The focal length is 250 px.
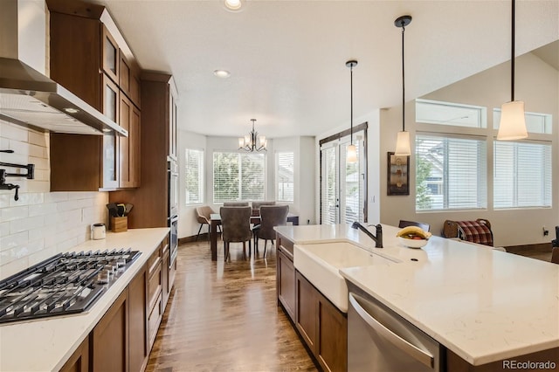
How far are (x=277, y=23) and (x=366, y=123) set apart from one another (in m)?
3.12

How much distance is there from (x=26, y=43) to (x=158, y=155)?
148 cm

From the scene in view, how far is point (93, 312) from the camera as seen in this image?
1.00 m

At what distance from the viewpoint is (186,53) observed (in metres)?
2.38

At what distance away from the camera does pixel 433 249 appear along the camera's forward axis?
183cm

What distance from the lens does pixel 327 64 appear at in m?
2.59

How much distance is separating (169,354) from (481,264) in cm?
236

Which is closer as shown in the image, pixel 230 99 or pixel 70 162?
pixel 70 162

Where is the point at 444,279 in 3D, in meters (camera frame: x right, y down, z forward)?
(0.80, 0.46, 1.22)

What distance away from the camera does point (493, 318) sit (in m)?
0.86

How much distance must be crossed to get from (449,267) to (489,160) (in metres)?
4.93

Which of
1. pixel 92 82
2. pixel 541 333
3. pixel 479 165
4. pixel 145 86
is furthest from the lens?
pixel 479 165

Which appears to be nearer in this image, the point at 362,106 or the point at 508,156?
the point at 362,106

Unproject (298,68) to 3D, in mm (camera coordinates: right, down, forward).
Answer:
(203, -1269, 2695)

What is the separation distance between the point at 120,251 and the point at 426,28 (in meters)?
2.91

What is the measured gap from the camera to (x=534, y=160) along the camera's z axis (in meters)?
5.40

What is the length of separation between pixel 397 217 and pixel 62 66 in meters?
4.58

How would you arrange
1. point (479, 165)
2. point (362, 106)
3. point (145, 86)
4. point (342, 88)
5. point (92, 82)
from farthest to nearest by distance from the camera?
point (479, 165)
point (362, 106)
point (342, 88)
point (145, 86)
point (92, 82)

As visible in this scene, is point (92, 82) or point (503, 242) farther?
point (503, 242)

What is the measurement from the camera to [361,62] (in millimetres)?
2562

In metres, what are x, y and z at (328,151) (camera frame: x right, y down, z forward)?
(1.23, -0.86, 6.24)

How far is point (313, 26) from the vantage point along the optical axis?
1972mm

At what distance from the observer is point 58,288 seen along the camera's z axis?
1.15 m
